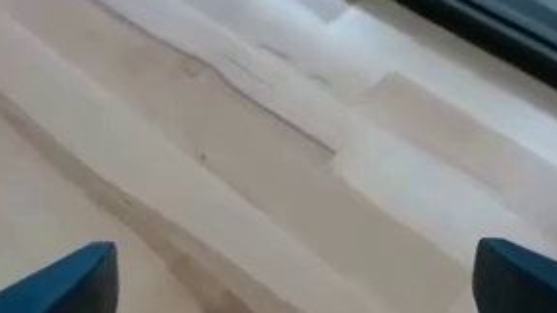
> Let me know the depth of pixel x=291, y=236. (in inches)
12.8 inches.
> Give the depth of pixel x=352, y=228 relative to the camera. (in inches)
13.0 inches.
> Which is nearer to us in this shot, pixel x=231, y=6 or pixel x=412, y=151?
Pixel x=412, y=151.
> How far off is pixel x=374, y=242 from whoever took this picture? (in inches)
12.8 inches.
